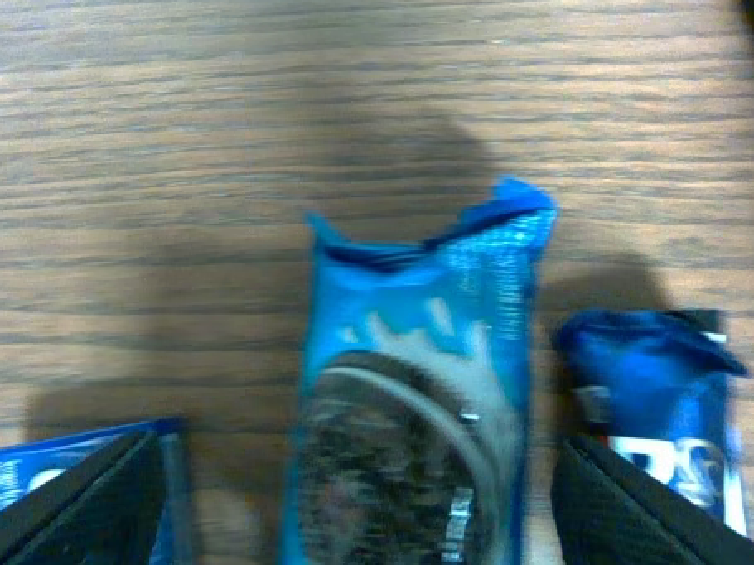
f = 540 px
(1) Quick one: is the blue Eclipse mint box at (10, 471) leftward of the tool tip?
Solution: yep
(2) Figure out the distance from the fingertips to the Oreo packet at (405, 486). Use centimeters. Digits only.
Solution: 1.4
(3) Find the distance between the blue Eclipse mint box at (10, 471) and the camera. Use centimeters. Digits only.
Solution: 10.5
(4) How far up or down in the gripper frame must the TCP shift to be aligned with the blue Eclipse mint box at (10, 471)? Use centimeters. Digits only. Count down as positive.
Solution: 1.0
